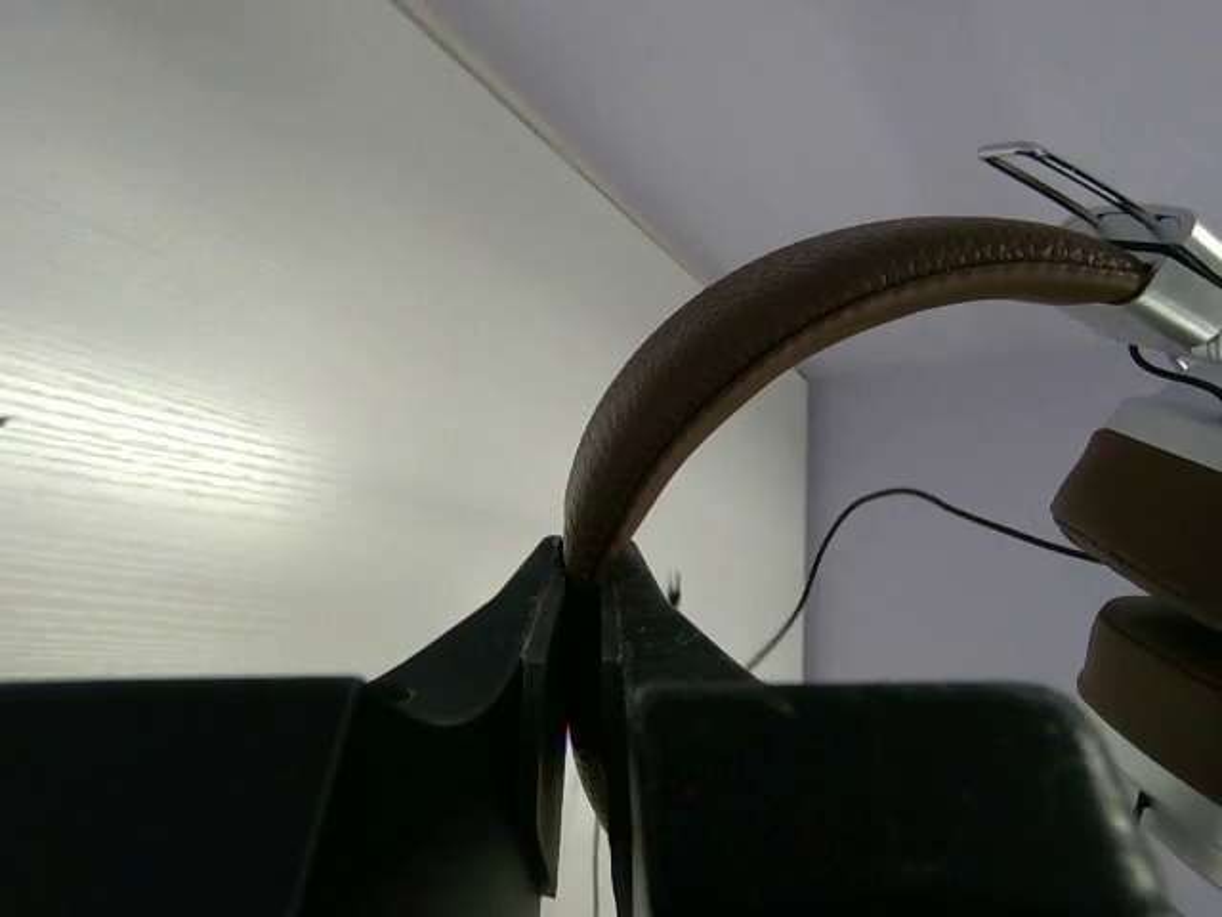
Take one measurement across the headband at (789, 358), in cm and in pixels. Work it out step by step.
True span ≈ 8.4 cm
Endpoints: (570, 473), (1048, 225)
Span in the image = √((1048 − 570)² + (473 − 225)²) = 539 px
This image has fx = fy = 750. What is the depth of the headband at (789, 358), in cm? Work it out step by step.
Depth = focal length × true span ÷ span in the image = 750 × 8.4 ÷ 539 = 11.7 cm
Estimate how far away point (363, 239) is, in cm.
39.7
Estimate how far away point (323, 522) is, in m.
0.367
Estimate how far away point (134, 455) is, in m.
0.295
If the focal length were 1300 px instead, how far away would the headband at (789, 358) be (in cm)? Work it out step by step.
Depth = focal length × true span ÷ span in the image = 1300 × 8.4 ÷ 539 = 20.3 cm
